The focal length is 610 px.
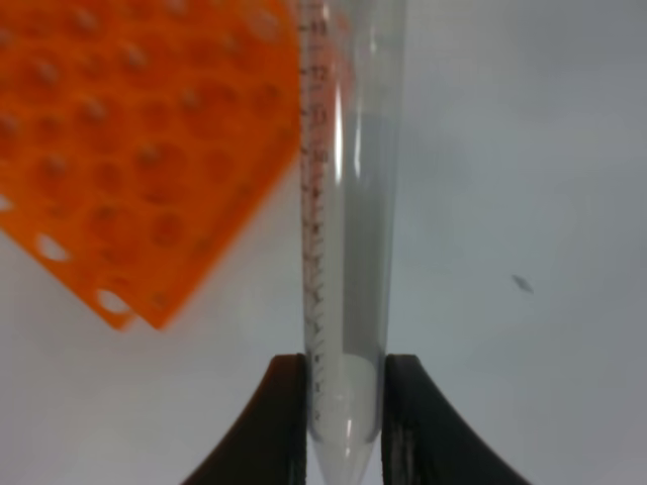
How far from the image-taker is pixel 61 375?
0.325 metres

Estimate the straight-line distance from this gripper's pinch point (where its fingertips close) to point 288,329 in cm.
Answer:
19.9

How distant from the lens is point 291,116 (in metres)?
0.284

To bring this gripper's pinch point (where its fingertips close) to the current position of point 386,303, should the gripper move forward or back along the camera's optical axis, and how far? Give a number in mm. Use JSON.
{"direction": "forward", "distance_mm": 191}

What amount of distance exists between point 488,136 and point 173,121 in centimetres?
16.3

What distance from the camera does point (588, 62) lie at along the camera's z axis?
0.327 m

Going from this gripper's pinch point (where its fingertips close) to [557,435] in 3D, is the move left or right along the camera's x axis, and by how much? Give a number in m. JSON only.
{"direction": "right", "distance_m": 0.029}

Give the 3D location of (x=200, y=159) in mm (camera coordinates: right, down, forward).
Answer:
(-56, -41, 285)

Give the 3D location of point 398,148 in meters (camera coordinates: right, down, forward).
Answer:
(0.042, -0.053, 0.328)

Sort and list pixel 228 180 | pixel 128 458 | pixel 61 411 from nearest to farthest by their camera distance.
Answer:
pixel 128 458, pixel 228 180, pixel 61 411

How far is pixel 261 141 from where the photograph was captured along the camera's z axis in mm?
284

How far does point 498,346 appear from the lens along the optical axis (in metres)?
0.306

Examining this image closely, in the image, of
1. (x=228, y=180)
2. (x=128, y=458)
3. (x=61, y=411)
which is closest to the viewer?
(x=128, y=458)

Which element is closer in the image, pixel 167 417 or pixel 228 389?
pixel 167 417

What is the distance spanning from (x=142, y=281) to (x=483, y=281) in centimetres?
16.8

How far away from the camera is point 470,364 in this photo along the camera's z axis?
0.305 meters

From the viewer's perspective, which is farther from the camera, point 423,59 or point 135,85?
point 423,59

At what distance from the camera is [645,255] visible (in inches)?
12.08

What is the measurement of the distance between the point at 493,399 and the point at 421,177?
223mm

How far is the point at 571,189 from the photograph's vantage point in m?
0.316

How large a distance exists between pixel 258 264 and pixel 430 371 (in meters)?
0.105

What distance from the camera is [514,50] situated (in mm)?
332

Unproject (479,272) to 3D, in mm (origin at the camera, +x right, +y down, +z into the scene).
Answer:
(81, 13, 313)

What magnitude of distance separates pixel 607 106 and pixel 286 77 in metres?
0.170

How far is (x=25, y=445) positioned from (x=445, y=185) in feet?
0.846

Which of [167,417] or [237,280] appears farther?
[237,280]

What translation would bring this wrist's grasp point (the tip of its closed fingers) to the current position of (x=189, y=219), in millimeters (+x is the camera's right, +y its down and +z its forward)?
(-65, -43, 160)
